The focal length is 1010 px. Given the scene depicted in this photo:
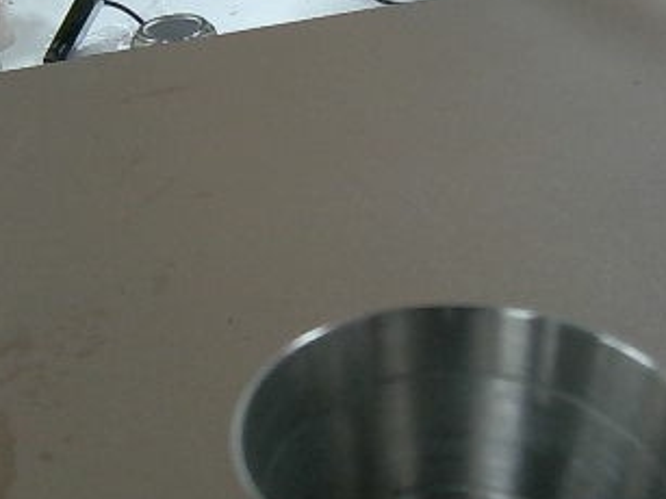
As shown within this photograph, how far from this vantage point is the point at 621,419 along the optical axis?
0.615ft

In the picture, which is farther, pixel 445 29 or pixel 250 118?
pixel 445 29

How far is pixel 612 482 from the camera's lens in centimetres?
18.8

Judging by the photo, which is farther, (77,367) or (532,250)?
(532,250)

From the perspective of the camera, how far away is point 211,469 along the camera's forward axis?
0.272 m

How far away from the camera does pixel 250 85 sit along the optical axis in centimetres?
46.2

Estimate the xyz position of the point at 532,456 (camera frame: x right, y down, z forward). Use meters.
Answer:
(0.039, 0.040, 0.199)

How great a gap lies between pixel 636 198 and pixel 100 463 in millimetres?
204

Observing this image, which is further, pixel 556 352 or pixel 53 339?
pixel 53 339

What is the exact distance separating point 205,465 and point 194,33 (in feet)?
1.403

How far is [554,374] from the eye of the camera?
0.641 feet

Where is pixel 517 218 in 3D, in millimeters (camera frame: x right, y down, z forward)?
(65, -11, 355)

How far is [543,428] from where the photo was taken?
197mm

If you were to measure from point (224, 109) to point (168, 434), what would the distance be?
0.197 meters

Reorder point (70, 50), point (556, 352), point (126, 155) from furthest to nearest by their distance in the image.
1. point (70, 50)
2. point (126, 155)
3. point (556, 352)

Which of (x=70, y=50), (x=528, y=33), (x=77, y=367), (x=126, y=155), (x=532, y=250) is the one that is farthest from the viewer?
(x=70, y=50)

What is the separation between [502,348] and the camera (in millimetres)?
198

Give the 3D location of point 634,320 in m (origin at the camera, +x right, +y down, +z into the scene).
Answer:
(0.091, 0.021, 0.305)

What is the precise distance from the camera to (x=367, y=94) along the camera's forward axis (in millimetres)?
445

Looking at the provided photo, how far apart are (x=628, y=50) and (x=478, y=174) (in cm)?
12.9

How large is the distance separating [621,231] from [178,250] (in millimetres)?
154

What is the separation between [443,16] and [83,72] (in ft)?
0.598

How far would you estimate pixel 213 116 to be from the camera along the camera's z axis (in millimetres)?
440
